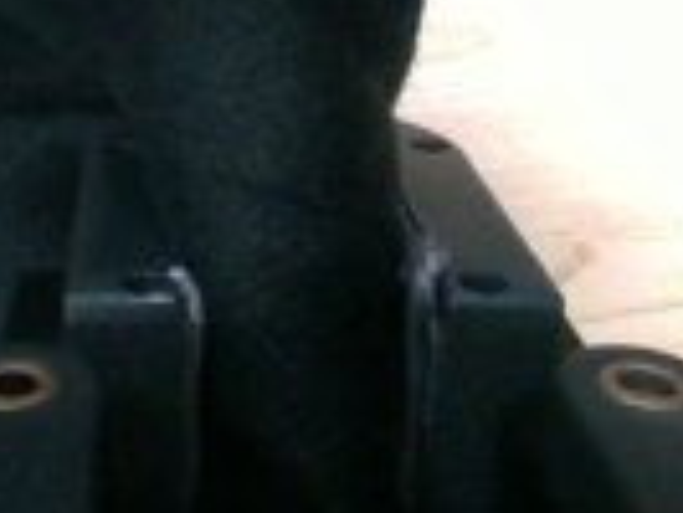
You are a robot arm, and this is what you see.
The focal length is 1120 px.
Need depth of the point at [331, 300] from the camera. I need it in mm.
85 millimeters
Depth reading at the point at [500, 269]? I need it in mm.
86 millimeters
Is the point at [459, 418] or the point at [649, 58] the nearer one?
the point at [459, 418]
Where along the depth axis is the point at [562, 392], counting from the camera? I need it in mm.
78 millimeters
Which is farther away in this picture, the point at [336, 346] or the point at [587, 151]?
the point at [587, 151]
what's the real distance the point at [331, 300] to the point at [649, 58]
I need it in mm.
236 millimeters
